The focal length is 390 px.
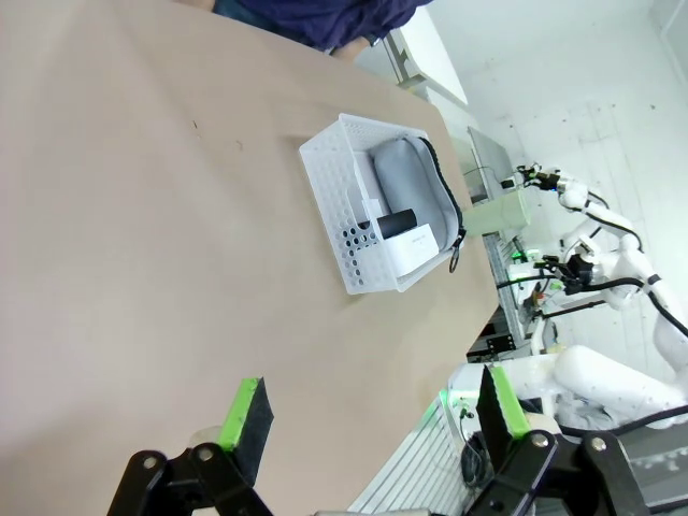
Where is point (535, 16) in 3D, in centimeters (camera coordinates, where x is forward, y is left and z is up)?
(215.8, -137.2, 176.7)

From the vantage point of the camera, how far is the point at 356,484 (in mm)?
397

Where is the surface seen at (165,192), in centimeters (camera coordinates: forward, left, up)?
(30.0, 15.0, 5.9)

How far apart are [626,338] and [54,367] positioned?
125.43 inches

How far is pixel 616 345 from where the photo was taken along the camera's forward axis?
2402 mm

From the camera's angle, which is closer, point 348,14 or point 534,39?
point 348,14

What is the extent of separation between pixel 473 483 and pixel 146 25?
123.9cm

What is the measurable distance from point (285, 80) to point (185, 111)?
0.627ft

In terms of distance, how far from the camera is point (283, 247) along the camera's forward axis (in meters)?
0.40

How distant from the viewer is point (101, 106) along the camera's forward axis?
10.24 inches

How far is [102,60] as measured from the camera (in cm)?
26.4

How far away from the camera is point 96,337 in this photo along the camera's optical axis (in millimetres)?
227

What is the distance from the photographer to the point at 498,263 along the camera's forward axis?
1830 millimetres

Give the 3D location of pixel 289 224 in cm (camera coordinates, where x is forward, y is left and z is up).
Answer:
(42.2, 5.9, 4.3)

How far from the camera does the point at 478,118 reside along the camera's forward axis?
2647 mm

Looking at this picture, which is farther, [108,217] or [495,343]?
[495,343]

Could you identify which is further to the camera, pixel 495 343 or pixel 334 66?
pixel 495 343

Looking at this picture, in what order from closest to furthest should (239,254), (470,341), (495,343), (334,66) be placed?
(239,254) < (334,66) < (470,341) < (495,343)

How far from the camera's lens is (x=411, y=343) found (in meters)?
0.57

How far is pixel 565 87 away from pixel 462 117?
112.6 centimetres

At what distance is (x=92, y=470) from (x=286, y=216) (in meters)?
0.31

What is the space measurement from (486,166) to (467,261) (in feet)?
3.44

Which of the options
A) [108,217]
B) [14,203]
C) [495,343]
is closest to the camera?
[14,203]
